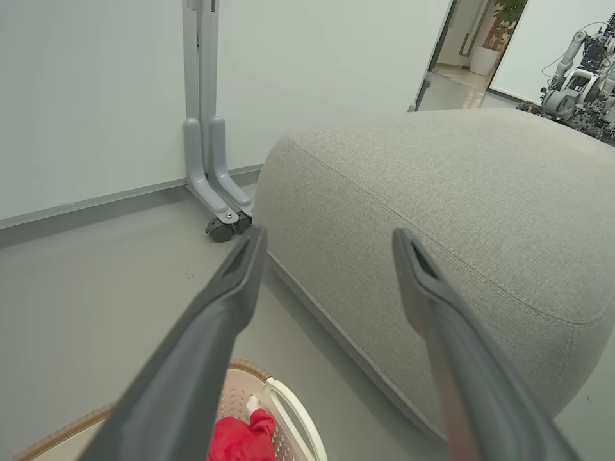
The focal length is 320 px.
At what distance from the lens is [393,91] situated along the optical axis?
3.974 ft

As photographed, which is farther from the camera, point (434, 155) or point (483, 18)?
point (483, 18)

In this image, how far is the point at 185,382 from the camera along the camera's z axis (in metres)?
0.06

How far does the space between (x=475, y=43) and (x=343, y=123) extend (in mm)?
4679

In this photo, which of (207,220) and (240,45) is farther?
(207,220)

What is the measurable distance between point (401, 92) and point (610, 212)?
954mm

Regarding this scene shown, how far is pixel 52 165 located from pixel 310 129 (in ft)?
1.67

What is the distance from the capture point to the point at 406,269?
91 mm

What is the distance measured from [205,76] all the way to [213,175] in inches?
9.65

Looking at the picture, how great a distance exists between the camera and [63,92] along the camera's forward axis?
1.821 ft

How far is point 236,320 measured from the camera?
0.272 ft

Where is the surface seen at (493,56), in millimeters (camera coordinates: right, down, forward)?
(2419, -2266, 3841)

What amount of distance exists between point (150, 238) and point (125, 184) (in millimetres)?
138

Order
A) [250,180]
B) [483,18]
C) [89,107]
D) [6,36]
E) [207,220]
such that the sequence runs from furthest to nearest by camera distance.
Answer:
1. [483,18]
2. [250,180]
3. [207,220]
4. [89,107]
5. [6,36]

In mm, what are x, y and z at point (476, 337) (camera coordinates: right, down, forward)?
(37, 23, 67)

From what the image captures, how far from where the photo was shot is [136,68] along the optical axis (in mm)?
610

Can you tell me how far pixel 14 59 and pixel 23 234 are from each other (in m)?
0.37

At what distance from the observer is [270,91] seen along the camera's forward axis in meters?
0.84

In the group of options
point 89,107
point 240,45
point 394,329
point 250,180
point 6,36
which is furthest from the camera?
point 250,180

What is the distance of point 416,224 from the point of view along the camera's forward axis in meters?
0.39

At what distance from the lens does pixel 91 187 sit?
2.232 ft

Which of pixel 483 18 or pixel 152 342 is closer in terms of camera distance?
pixel 152 342

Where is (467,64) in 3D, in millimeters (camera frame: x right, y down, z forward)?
(2250, -2345, 4199)
